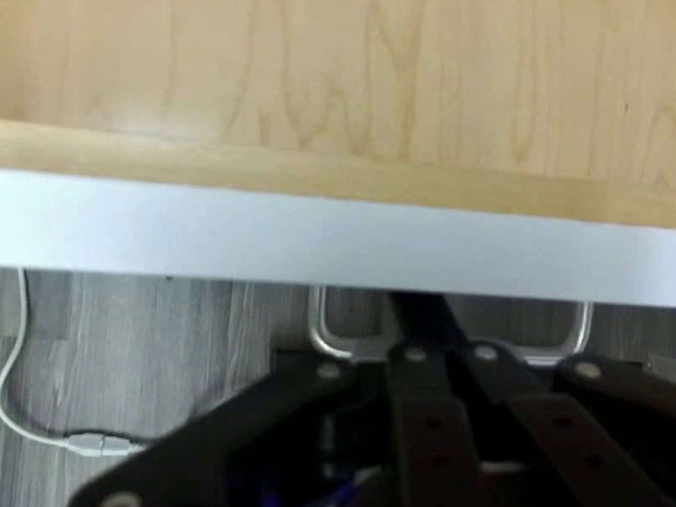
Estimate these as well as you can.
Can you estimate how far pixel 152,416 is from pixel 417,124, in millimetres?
Roughly 764 mm.
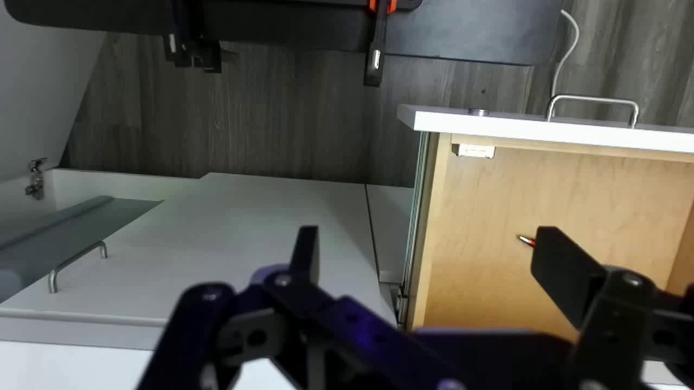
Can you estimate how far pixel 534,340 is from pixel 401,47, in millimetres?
Roughly 406 mm.
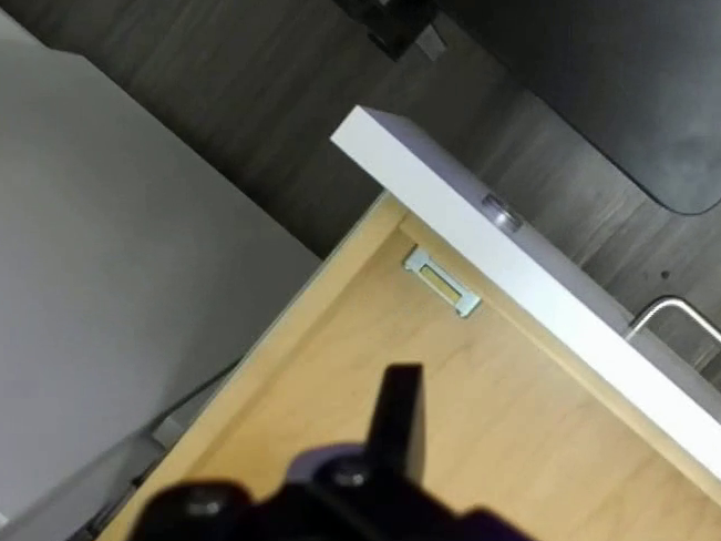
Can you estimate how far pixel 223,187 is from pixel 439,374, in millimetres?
Roughly 713 mm.
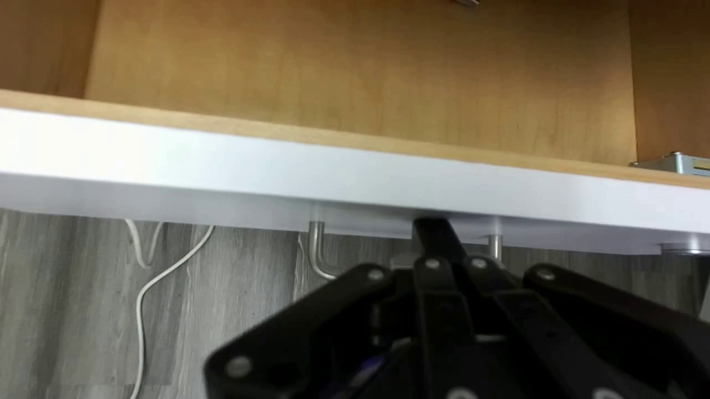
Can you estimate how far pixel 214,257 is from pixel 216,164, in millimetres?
Roughly 795 mm.
